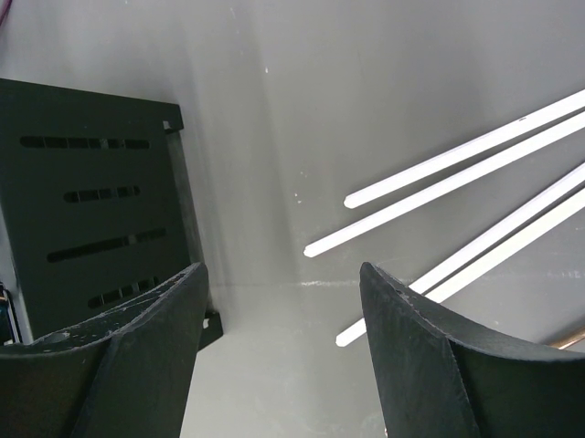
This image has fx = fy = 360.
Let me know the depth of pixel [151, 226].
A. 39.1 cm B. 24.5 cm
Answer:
B
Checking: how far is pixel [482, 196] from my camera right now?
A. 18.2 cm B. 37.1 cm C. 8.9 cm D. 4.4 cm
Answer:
A
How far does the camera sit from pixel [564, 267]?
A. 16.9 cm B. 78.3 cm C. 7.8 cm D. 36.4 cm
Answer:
A
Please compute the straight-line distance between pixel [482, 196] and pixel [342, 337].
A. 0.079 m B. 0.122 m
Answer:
B
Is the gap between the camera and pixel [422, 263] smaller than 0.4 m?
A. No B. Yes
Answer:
B
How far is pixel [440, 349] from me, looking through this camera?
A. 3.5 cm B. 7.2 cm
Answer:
B
